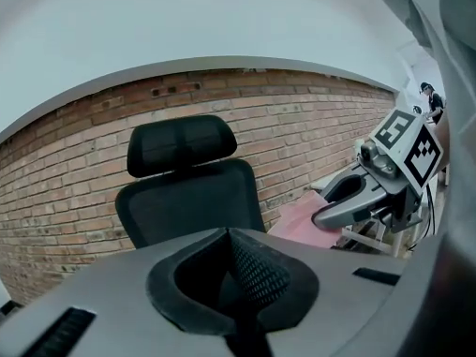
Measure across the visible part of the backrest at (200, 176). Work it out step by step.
True span ≈ 55.3 cm
Opposite edges: (125, 187), (252, 170)
Apparent span = √((252 − 125)² + (187 − 170)²) = 128 px
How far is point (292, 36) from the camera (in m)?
0.70
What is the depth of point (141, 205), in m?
0.47
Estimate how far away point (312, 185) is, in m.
0.83
